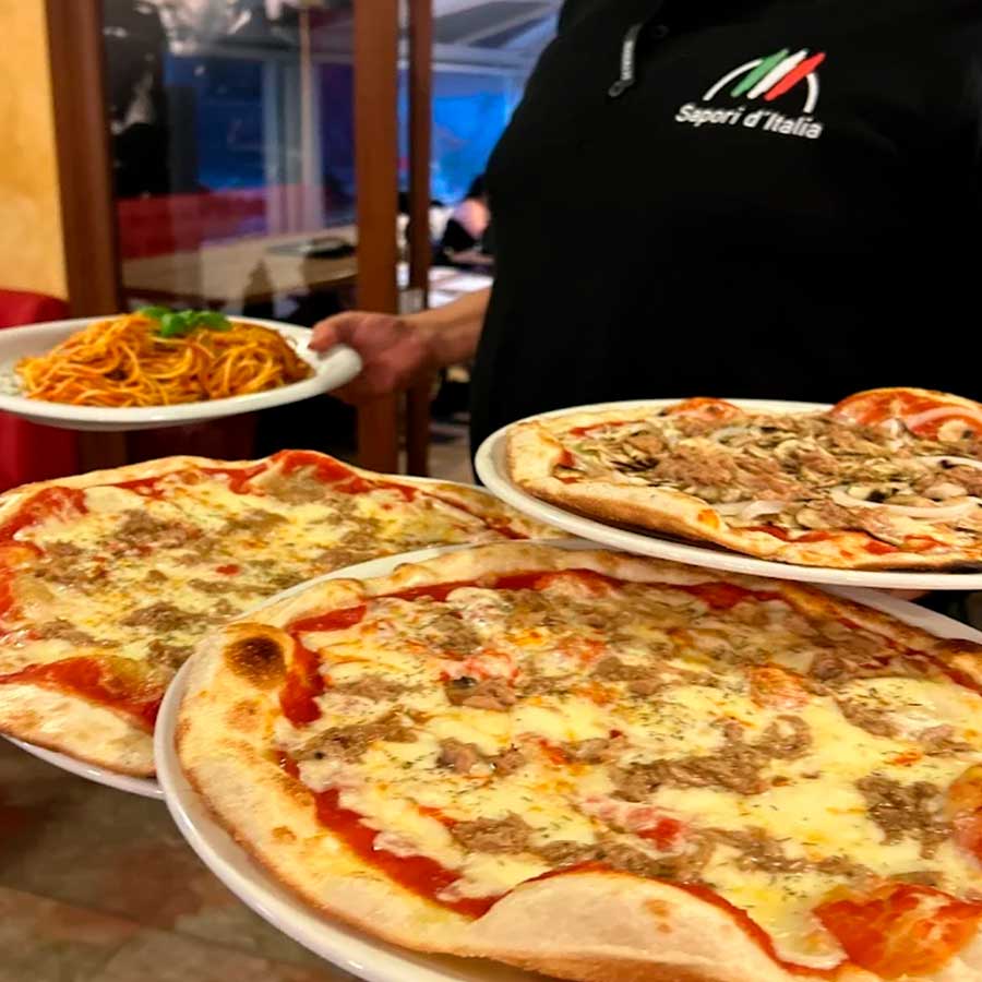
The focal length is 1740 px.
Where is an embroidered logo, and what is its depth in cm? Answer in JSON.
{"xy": [765, 88], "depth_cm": 103.5}
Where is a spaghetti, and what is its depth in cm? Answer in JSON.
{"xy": [160, 362], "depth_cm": 125.9}
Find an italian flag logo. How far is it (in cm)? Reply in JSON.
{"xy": [774, 78], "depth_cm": 103.6}
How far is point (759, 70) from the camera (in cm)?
104.1
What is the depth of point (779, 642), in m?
0.819
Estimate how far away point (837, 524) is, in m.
0.833
